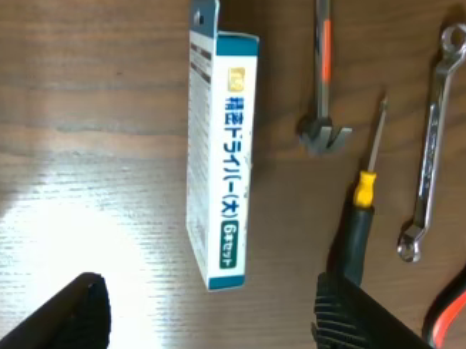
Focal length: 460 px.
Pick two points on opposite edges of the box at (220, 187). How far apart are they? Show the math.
Physical size ≈ 13.5 cm
Edge pixels: (219, 290), (224, 32)
Size in the image = √((224 - 219)² + (290 - 32)²) = 258 px
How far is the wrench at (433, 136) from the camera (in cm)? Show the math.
Physical size ≈ 16.9 cm
Edge pixels: (405, 261), (459, 23)
Size in the image = √((459 - 405)² + (261 - 23)²) = 244 px
Depth = focal length · physical size / size in the image = 460 · 16.9 / 244 = 31.9 cm
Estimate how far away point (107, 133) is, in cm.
30.0
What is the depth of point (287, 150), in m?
0.31
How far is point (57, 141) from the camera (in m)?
0.30
